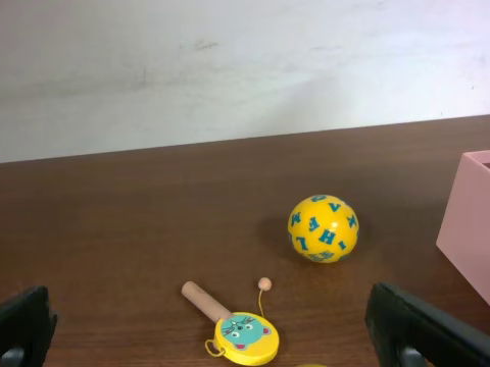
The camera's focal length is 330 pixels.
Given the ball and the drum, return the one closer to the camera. The drum
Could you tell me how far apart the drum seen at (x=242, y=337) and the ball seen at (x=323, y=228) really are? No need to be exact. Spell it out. Twelve centimetres
